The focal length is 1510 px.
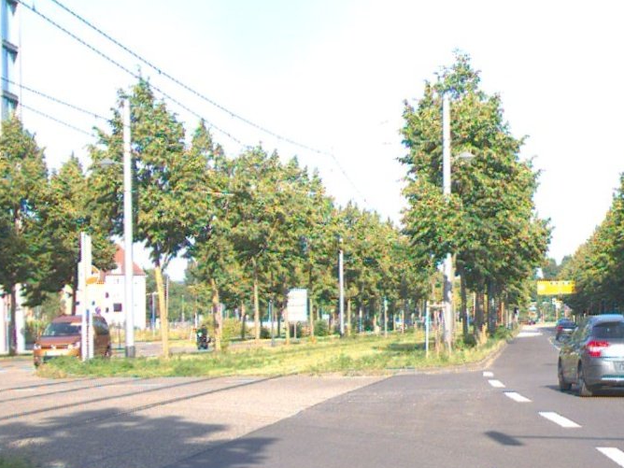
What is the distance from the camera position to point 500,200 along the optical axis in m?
57.1

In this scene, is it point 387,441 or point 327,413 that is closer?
point 387,441

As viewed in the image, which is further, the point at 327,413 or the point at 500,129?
the point at 500,129

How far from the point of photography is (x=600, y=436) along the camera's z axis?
61.2ft

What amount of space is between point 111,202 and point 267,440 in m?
40.6

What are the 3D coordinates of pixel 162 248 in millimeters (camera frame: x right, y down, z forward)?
(-5653, 576, 59266)

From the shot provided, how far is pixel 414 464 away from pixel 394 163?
1762 inches

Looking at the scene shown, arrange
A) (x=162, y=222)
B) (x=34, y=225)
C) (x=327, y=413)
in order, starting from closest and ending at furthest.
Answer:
(x=327, y=413)
(x=162, y=222)
(x=34, y=225)

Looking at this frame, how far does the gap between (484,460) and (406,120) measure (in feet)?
141

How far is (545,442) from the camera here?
17.7 meters

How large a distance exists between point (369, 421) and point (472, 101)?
120 feet

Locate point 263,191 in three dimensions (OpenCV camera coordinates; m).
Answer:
(-2.38, -2.00, 77.97)

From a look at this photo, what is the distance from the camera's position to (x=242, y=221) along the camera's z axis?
7894 cm

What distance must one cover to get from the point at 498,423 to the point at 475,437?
2296mm

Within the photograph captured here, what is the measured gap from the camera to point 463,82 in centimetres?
5894

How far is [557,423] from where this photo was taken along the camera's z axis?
68.1ft

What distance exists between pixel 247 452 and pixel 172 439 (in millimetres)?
2003

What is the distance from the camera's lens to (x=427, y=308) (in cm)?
4784

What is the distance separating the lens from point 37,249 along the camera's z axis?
264ft

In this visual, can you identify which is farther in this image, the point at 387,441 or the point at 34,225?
the point at 34,225

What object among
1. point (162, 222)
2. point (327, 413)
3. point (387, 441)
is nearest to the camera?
point (387, 441)

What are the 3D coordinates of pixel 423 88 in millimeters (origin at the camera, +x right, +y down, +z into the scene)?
(4297, -5319, 58213)

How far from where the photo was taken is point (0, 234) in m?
79.2
